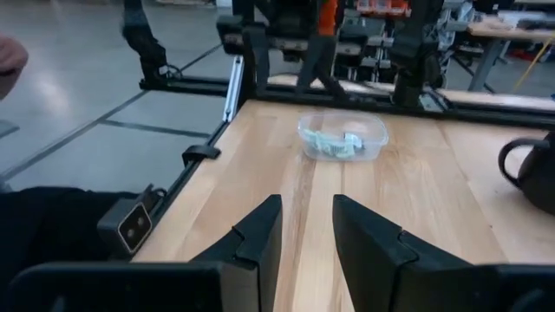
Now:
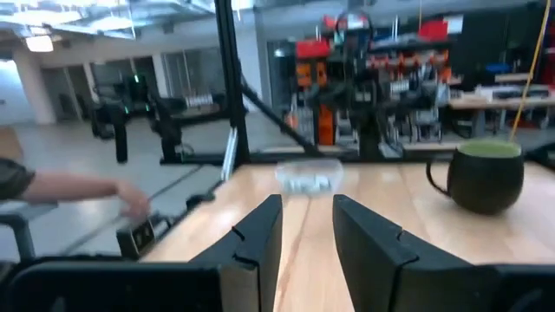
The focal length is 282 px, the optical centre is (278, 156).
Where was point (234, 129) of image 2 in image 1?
[239, 58]
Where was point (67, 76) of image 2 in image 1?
out of view
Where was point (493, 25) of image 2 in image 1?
out of view
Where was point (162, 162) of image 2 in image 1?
[144, 86]
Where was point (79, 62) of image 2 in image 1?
out of view
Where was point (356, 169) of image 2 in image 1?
[389, 123]
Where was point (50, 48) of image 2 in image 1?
out of view
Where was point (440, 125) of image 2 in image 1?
[451, 51]
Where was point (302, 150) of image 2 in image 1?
[321, 86]
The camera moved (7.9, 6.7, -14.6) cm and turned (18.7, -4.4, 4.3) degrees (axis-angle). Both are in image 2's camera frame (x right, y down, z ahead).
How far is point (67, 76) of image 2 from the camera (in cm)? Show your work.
Match in image 1: out of view, so can't triangulate
Depth by eye ≈ 482.9 cm
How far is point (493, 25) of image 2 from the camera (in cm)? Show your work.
Match in image 1: out of view, so can't triangulate
Depth by eye ≈ 369.2 cm
